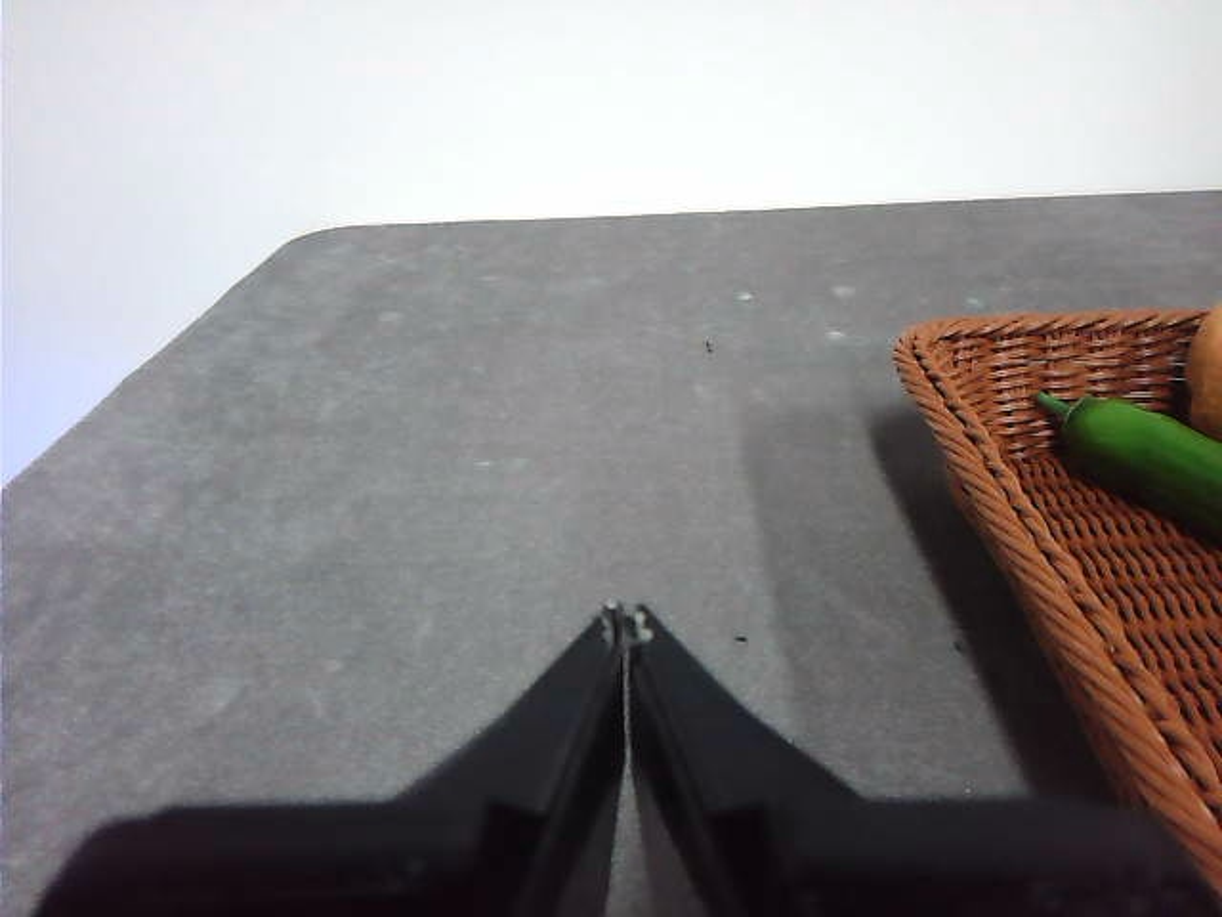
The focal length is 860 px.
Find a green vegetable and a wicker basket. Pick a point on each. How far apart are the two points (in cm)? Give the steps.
Green vegetable: pixel (1146, 461), depth: about 32.3 cm
Wicker basket: pixel (1012, 480), depth: about 26.8 cm
Gap across the image: about 7.4 cm
Depth gap = 32.3 - 26.8 = 5.5 cm
Total distance = sqrt(gap across the image^2 + depth gap^2) = sqrt(7.4^2 + 5.5^2) = 9.2 cm
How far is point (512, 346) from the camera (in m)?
0.519
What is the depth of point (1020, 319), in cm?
36.8
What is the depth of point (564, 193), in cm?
72.9
